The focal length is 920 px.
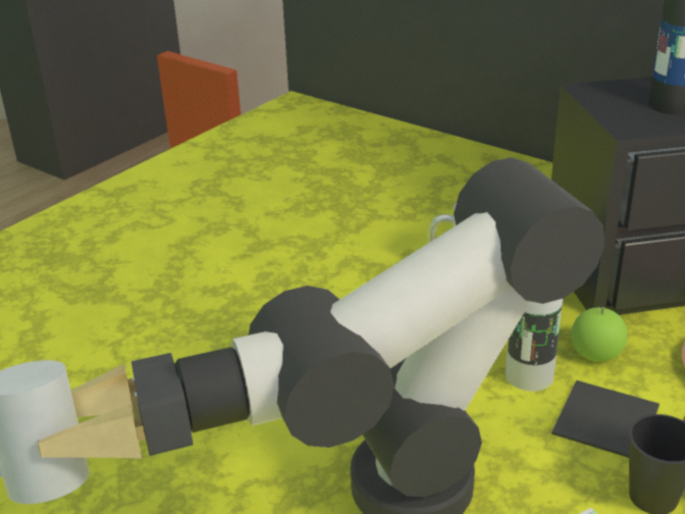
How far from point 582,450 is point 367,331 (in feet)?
1.220

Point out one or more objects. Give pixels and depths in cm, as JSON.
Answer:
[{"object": "cup", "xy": [654, 475], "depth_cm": 91.2}, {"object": "tile", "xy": [600, 417], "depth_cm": 107.0}, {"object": "mug", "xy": [18, 428], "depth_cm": 74.1}]

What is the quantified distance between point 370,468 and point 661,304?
0.521 metres

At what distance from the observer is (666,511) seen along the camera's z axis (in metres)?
0.944

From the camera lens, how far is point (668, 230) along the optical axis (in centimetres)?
118.9

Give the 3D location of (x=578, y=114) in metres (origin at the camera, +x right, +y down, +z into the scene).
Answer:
(0.314, -0.189, 1.211)

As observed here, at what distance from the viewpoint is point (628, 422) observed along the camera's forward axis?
106.1 cm

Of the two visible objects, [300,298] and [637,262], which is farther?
[637,262]

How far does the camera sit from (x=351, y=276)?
135.3 centimetres

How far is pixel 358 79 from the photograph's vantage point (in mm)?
1857

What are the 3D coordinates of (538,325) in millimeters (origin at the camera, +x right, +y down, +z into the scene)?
(230, 81, 1069)

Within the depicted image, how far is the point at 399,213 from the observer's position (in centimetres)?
151.0

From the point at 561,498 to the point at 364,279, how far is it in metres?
0.479

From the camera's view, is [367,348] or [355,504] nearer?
[367,348]

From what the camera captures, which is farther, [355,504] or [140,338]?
[140,338]

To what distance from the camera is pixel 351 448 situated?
105.0cm

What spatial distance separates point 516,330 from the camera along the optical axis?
1090 mm

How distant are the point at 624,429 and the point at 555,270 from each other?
31.2 centimetres
